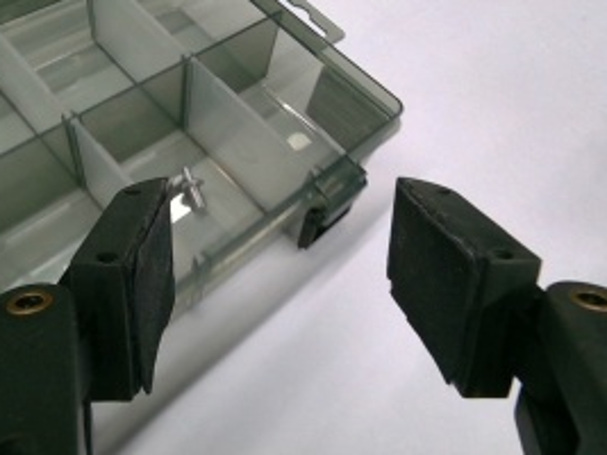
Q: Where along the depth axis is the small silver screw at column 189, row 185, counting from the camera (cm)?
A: 18.9
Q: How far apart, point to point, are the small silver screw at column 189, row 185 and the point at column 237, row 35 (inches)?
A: 2.3
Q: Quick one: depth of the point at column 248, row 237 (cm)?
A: 14.2
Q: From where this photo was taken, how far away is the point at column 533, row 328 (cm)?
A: 7.6
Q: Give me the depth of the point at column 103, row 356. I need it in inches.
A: 2.9
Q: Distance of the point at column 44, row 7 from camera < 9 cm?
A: No
